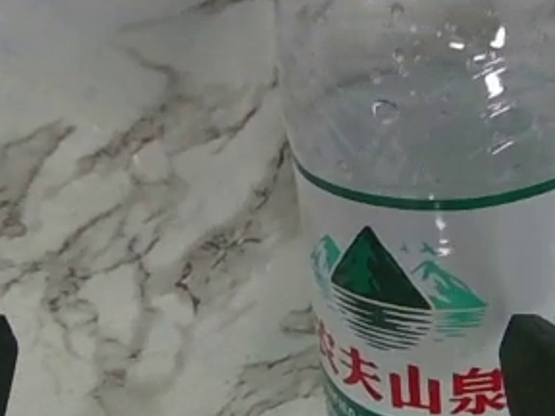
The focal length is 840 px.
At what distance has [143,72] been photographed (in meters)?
0.188

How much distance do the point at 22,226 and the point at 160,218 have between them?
0.033m

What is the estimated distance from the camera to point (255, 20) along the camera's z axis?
0.611 feet

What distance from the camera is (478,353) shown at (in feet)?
0.542

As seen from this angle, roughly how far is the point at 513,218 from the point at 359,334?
0.130 ft

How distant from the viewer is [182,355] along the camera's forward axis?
0.739ft

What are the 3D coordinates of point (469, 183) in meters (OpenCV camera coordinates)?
(0.036, -0.004, 0.158)

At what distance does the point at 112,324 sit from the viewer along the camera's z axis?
21.8cm

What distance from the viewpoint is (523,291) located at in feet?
0.535

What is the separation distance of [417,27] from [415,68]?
0.51 inches

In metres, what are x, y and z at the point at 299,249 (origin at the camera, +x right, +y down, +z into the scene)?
(0.006, 0.011, 0.215)

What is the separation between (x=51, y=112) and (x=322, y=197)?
6.6cm

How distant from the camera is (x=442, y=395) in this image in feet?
0.556

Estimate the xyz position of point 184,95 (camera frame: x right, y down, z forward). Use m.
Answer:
(-0.021, -0.026, 0.192)

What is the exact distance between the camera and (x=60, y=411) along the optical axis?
228mm

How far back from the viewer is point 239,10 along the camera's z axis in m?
0.185
